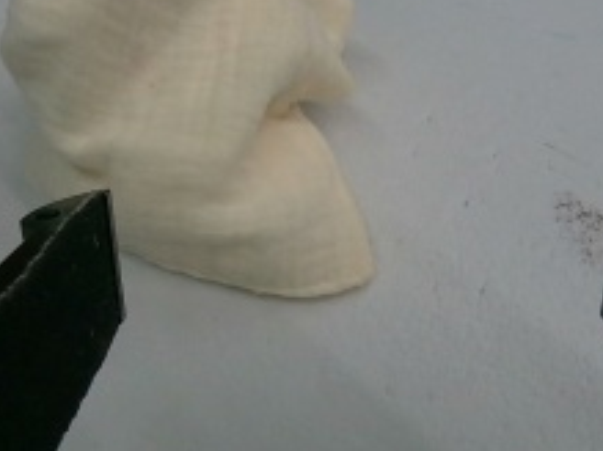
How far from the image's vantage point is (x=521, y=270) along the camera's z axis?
180mm

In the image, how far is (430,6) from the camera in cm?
27.2

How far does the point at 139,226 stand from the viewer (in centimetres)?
17.2

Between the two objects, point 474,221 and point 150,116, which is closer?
point 150,116

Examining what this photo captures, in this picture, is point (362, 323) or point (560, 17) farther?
point (560, 17)

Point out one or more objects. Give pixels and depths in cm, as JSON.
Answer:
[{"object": "cloth", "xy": [177, 103], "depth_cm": 16.6}]

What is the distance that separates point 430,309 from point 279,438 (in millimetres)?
56

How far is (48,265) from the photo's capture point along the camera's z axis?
0.08 m

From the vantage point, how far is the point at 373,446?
0.490 ft

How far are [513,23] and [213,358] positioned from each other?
0.651 feet

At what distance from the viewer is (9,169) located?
0.696 ft

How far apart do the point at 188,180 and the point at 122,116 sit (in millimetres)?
27

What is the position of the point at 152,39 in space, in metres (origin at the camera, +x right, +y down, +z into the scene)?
(-0.042, -0.053, 0.168)

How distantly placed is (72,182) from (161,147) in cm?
5.2

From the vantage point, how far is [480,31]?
10.17 inches

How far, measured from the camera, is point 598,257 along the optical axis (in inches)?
7.20

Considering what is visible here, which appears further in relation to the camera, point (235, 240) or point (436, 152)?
point (436, 152)

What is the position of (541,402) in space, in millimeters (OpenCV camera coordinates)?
(61, 45, 155)
